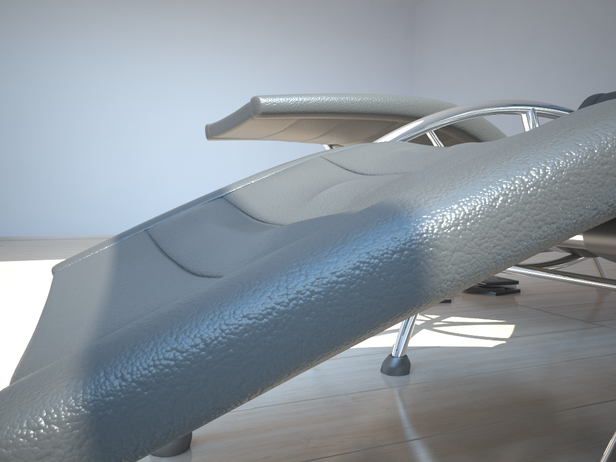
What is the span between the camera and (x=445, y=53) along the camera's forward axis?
6364mm

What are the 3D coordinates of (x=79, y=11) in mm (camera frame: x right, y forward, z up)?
(-2314, 5407, 2228)

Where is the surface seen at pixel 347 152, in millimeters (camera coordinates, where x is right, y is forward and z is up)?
(64, 863, 127)

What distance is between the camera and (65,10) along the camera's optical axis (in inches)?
211

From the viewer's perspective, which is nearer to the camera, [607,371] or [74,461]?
[74,461]

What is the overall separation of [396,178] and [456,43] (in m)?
6.28

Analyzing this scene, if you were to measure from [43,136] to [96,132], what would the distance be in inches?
19.6

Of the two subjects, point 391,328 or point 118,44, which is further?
point 118,44

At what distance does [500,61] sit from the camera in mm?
5520

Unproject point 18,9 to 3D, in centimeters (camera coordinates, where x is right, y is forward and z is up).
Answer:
(-282, 520, 216)

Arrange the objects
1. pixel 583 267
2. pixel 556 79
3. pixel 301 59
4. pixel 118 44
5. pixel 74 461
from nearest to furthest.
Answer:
pixel 74 461 → pixel 583 267 → pixel 556 79 → pixel 118 44 → pixel 301 59

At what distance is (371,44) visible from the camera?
22.0 feet

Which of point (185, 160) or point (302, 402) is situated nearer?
point (302, 402)

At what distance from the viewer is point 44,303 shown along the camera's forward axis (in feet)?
7.26

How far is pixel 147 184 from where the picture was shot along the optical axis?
576cm

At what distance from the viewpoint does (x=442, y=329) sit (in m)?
1.81

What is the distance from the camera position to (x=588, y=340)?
169cm

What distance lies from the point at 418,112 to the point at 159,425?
127 centimetres

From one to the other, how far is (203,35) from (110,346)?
6.14 meters

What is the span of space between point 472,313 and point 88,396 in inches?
78.4

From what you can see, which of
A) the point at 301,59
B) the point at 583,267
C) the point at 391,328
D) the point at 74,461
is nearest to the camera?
the point at 74,461

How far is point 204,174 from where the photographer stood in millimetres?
5993

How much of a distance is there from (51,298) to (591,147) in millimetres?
513
